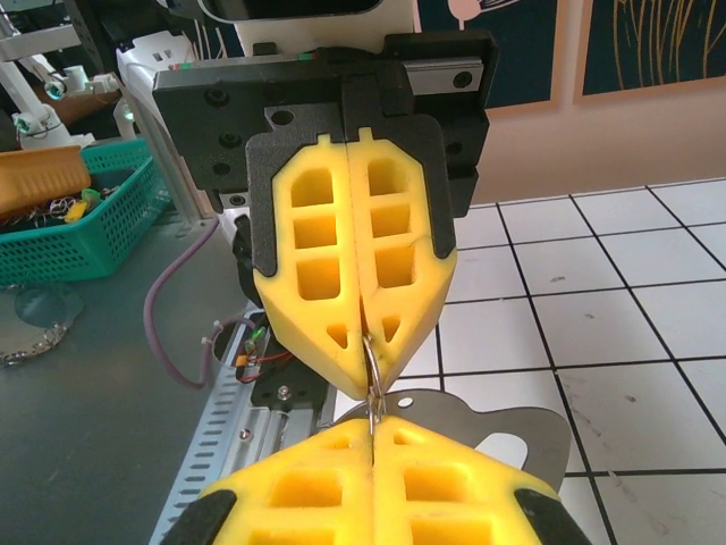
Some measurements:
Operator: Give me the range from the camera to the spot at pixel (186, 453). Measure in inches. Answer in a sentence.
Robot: The depth at the spot at pixel (186, 453) is 15.5 inches.
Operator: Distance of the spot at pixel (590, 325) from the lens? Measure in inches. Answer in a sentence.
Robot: The spot at pixel (590, 325) is at a depth of 17.0 inches.
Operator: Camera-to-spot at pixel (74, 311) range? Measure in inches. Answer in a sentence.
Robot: The spot at pixel (74, 311) is at a depth of 23.3 inches.
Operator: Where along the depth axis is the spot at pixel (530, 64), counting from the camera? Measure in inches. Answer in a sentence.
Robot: Along the camera's viewing axis, the spot at pixel (530, 64) is 23.6 inches out.
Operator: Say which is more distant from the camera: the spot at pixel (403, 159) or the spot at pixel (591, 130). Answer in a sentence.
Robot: Between the spot at pixel (403, 159) and the spot at pixel (591, 130), the more distant from the lens is the spot at pixel (591, 130).
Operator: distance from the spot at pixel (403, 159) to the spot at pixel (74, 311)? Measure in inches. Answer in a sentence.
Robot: The segment joining the spot at pixel (403, 159) and the spot at pixel (74, 311) has a length of 24.5 inches.
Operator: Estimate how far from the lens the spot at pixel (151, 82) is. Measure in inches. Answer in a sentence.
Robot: Relative to the camera, the spot at pixel (151, 82) sits at a depth of 15.3 inches.
